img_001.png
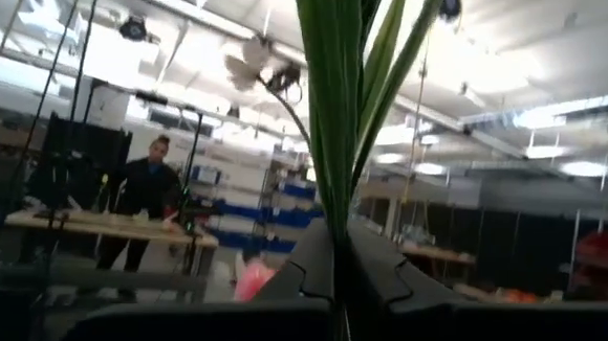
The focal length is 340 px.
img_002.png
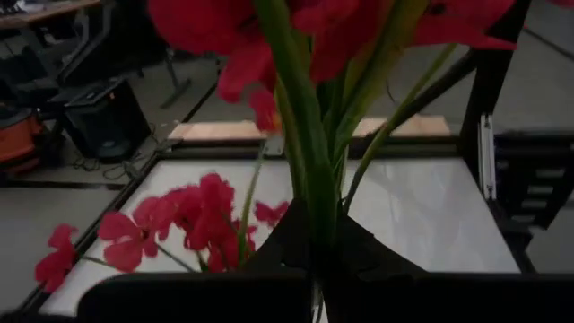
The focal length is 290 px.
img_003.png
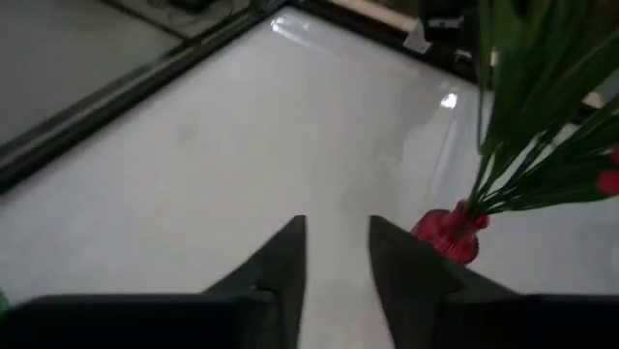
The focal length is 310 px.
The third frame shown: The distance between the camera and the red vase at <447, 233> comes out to 0.29 m.
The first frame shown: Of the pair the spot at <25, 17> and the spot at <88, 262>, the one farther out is the spot at <25, 17>.
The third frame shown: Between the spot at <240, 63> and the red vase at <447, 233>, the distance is 0.45 m.
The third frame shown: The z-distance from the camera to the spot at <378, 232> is 0.09 m.
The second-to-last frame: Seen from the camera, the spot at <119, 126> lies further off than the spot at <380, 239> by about 1.85 m.
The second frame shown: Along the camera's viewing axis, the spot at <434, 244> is 0.46 m out.
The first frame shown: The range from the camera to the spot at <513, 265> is 4.16 m.
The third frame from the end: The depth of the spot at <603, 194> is 3.90 m.
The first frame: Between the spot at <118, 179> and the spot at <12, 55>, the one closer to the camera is the spot at <118, 179>.
